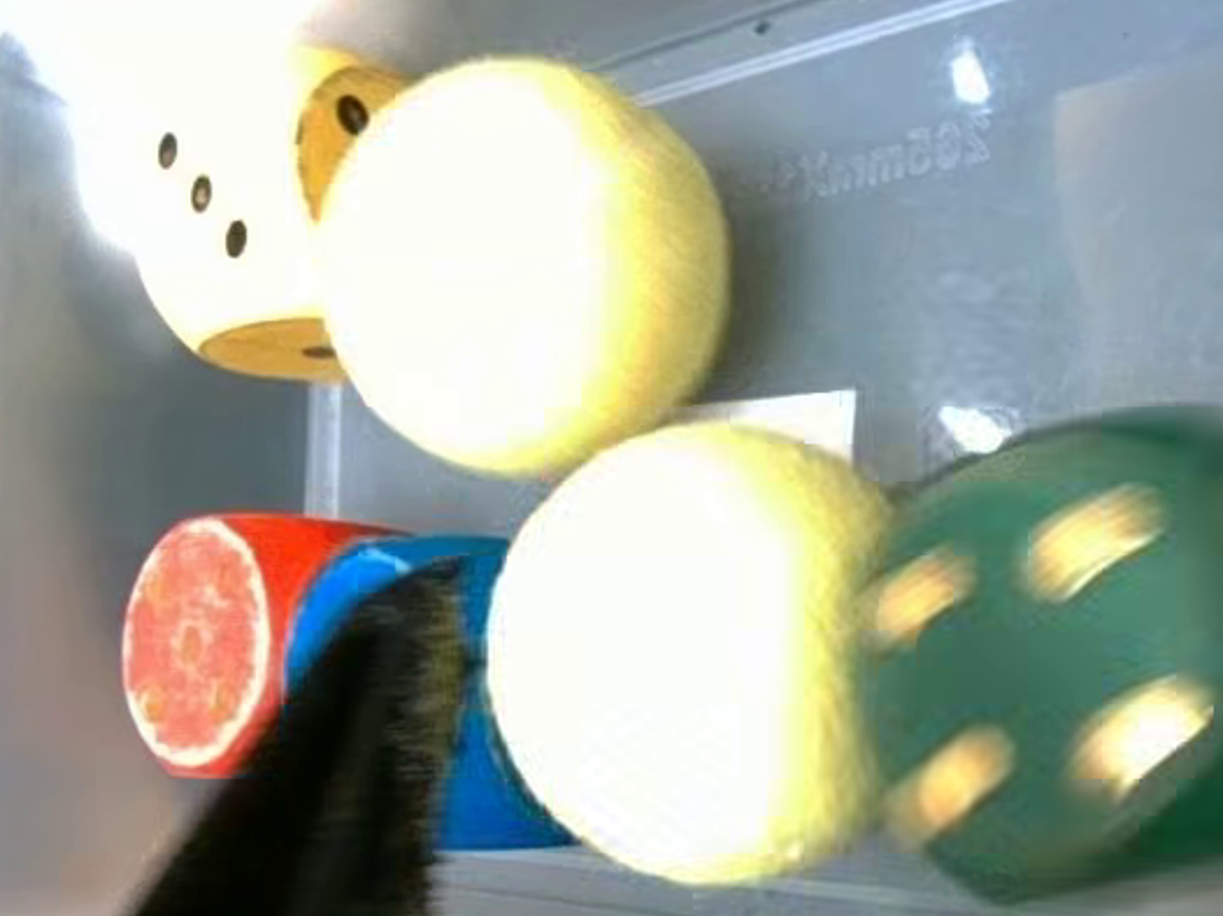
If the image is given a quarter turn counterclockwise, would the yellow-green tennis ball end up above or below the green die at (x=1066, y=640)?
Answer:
below
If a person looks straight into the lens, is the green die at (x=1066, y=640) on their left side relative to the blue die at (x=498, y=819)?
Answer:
yes
